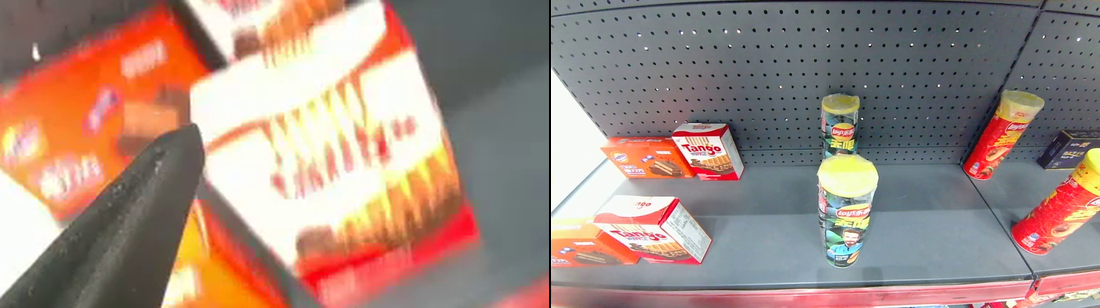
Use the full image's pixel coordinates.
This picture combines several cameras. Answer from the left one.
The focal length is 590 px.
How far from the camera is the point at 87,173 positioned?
0.50 m

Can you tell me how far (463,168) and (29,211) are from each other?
379 mm

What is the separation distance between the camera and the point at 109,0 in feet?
1.55

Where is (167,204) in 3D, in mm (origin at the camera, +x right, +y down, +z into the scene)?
(-19, 9, 113)

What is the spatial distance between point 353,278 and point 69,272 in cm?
24.3

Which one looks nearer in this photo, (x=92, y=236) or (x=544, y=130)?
(x=92, y=236)

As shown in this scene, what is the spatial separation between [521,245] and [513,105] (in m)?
0.11

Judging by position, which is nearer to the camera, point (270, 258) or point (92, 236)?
point (92, 236)

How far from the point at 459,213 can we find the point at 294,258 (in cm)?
9.0

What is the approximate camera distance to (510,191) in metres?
0.34

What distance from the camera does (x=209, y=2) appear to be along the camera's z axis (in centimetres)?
42.6

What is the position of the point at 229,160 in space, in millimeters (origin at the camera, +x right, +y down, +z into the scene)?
(-17, 3, 246)

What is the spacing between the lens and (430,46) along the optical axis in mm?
467

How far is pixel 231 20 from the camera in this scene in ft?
1.44

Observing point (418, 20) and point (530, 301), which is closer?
point (530, 301)

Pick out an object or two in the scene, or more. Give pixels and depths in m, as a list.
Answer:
- white wafer box (314, 162): 0.256 m

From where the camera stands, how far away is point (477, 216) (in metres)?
0.34

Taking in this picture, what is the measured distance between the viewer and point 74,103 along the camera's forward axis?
18.42 inches
